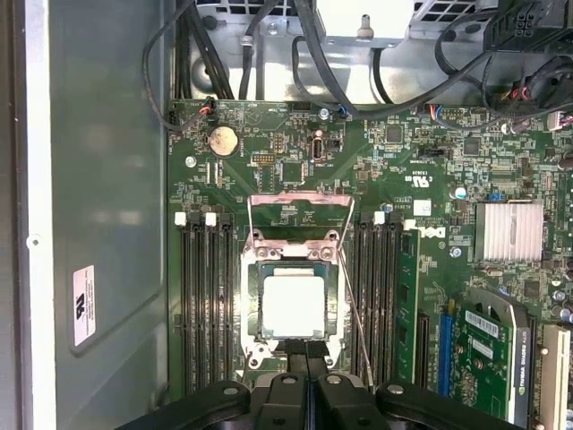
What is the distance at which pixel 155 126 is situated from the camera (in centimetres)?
23.4

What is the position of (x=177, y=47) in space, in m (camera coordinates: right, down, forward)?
(-0.082, -0.129, 0.264)

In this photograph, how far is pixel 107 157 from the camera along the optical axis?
0.168 m

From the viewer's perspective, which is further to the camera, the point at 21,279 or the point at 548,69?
the point at 548,69

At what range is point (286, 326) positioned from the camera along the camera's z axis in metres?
0.256

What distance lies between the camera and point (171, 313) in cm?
26.0

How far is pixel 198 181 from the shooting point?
256 millimetres

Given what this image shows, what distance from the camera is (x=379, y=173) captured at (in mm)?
261

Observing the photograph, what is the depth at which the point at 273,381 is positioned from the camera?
0.376 ft

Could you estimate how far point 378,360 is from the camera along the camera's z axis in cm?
26.6

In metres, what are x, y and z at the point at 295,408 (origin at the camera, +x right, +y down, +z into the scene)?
(0.003, 0.051, 0.095)

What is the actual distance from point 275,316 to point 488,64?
235 millimetres

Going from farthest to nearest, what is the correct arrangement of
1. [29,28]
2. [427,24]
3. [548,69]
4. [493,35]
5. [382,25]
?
1. [427,24]
2. [548,69]
3. [493,35]
4. [382,25]
5. [29,28]

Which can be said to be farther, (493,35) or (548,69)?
(548,69)

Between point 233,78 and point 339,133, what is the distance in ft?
0.301

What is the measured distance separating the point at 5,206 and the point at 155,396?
19.8 cm

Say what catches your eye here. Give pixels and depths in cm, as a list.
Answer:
- cpu (295, 305): 25.5 cm
- socket (252, 285): 25.8 cm

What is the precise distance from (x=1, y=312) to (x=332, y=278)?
7.73 inches
